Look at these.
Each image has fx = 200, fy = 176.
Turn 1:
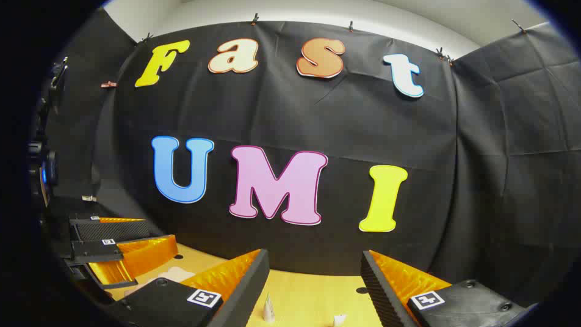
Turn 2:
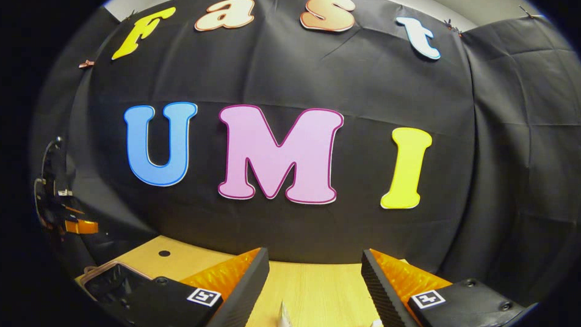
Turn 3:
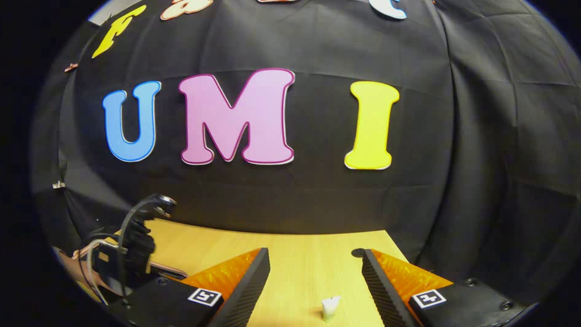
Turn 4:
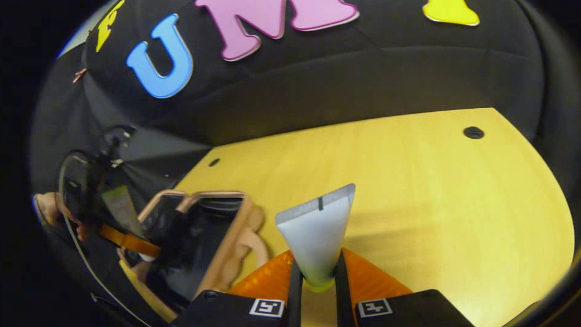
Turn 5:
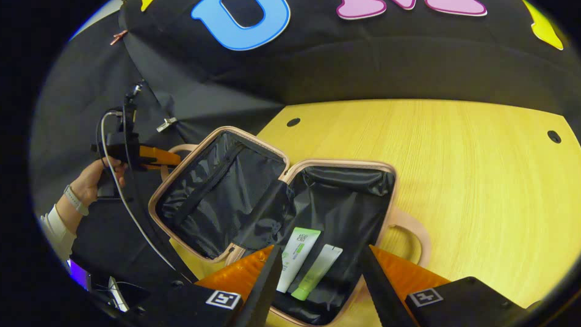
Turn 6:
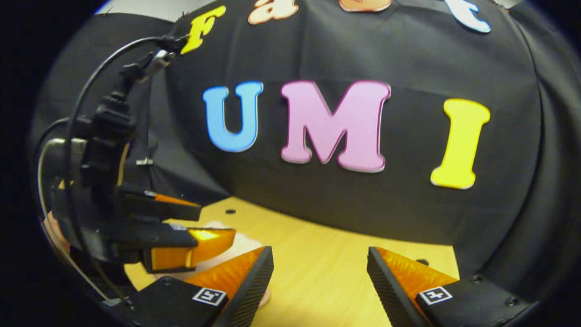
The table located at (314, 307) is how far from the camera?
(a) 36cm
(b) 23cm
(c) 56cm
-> (a) 36cm
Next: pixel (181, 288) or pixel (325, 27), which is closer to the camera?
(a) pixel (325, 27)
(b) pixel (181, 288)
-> (b) pixel (181, 288)
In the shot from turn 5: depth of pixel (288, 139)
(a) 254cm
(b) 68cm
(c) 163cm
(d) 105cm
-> (b) 68cm
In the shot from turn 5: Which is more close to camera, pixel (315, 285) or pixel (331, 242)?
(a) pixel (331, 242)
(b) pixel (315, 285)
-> (b) pixel (315, 285)
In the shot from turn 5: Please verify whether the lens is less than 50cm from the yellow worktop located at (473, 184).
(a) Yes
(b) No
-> (a) Yes
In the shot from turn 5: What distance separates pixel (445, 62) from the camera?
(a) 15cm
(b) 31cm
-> (b) 31cm
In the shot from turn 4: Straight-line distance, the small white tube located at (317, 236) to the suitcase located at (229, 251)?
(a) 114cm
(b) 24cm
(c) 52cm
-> (b) 24cm
